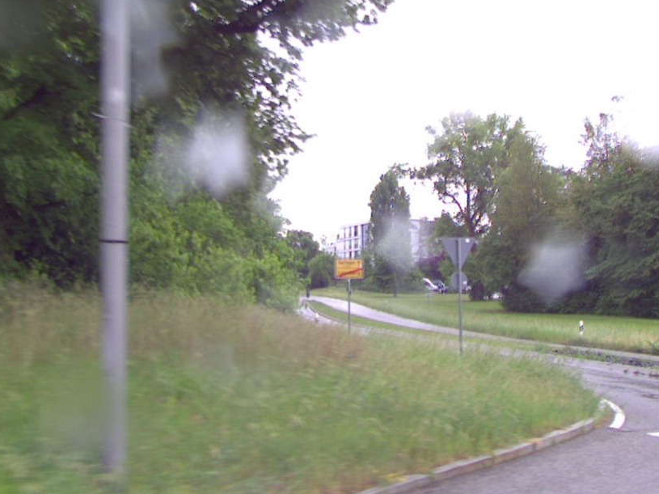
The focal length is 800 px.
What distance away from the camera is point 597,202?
5871 centimetres

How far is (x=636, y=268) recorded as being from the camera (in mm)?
54529

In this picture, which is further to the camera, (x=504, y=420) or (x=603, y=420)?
(x=603, y=420)

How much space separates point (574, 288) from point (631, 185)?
42.9 ft

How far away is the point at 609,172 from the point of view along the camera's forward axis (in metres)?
57.4

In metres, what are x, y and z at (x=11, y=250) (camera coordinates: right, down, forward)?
(-7.98, 0.09, 20.10)

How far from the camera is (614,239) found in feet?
198

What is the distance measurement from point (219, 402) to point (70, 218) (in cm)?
1665

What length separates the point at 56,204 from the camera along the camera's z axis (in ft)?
67.4

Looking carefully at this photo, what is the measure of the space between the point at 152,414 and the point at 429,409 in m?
2.98

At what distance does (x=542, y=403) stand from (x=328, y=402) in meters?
3.90

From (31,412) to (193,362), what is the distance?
268 centimetres

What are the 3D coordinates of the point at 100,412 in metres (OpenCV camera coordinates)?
(-1.69, 1.18, 5.86)

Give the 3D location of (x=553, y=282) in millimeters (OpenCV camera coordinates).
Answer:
(18608, 2875, 66796)

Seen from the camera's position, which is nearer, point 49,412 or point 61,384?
point 49,412

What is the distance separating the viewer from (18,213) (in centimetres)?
2021

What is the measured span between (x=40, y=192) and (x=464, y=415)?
608 inches

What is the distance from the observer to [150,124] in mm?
12882

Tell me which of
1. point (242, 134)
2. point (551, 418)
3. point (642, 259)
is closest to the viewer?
point (551, 418)

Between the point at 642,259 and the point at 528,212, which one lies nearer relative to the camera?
the point at 642,259

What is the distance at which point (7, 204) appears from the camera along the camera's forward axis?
19997mm

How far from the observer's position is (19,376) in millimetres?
6197

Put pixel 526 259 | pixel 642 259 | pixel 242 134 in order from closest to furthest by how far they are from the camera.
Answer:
pixel 242 134, pixel 642 259, pixel 526 259
